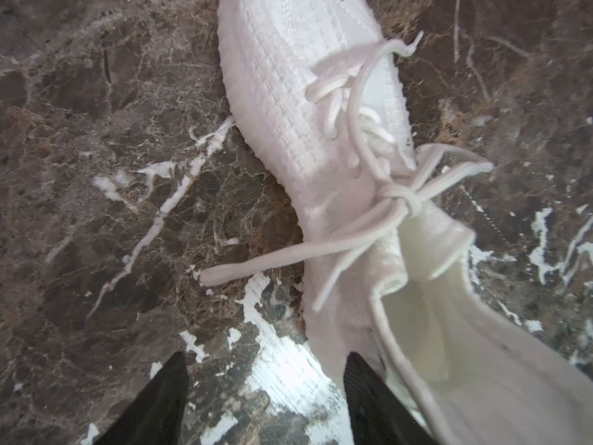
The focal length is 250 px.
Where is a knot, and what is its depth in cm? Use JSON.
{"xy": [391, 190], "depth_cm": 9.2}
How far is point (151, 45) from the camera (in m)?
0.143
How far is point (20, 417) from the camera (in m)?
0.135
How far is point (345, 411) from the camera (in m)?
0.160
